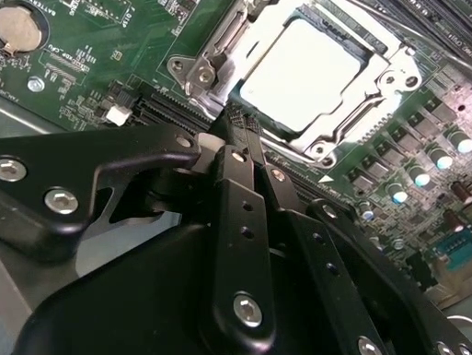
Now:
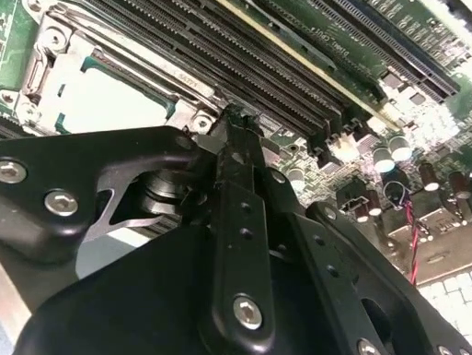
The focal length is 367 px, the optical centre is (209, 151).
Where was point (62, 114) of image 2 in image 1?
[241, 81]
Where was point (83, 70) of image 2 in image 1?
[286, 24]
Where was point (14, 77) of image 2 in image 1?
[191, 42]
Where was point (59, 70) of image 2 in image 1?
[259, 25]
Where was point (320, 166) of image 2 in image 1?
out of view
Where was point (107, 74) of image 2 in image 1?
[312, 25]
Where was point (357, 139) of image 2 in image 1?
out of view
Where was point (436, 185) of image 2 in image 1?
out of view
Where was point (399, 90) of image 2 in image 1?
out of view
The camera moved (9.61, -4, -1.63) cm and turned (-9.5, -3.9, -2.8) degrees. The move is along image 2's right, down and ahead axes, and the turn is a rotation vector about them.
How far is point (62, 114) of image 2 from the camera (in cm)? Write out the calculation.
Match in image 1: (241, 81)
Lens distortion: small
Without the rotation = (241, 81) rotated by (9.5, 3.9, 2.8) degrees = (274, 17)
Parallax in x = 274 − 62 = 212 px
Pixels from centre = 274 − 209 = 65 px
Depth = (focal length × move right − pixels from centre × move ahead) ÷ parallax = (367 × 9.61 − 65 × (-1.63)) ÷ 212 = (3526.87 − (-105.95)) ÷ 212 = 3632.82 ÷ 212 = 17.1 cm
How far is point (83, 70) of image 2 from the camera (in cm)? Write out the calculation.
Match in image 1: (286, 24)
Lens distortion: small
Without the rotation = (286, 24) rotated by (9.5, 3.9, 2.8) degrees = (328, -47)
Parallax in x = 328 − 83 = 245 px
Pixels from centre = 328 − 209 = 119 px
Depth = (focal length × move right − pixels from centre × move ahead) ÷ parallax = (367 × 9.61 − 119 × (-1.63)) ÷ 245 = (3526.87 − (-193.97)) ÷ 245 = 3720.84 ÷ 245 = 15.2 cm
